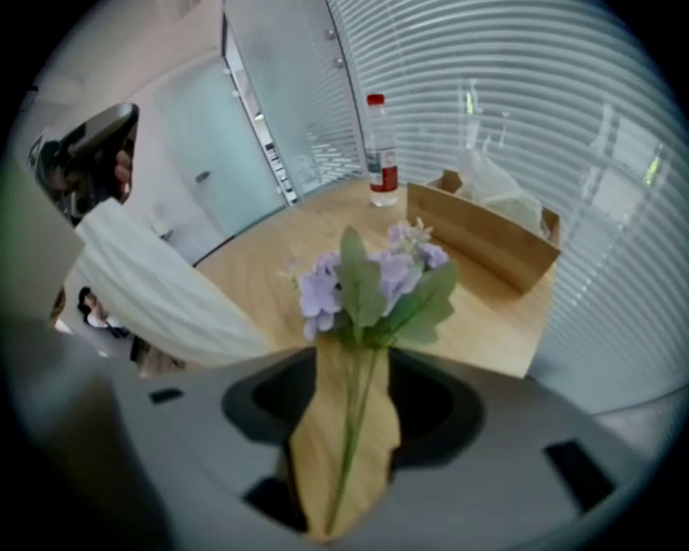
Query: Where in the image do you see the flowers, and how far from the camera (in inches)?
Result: 373,284, 5 in
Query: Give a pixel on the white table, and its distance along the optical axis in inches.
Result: not in the image
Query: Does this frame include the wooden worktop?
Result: yes
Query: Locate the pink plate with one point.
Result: not in view
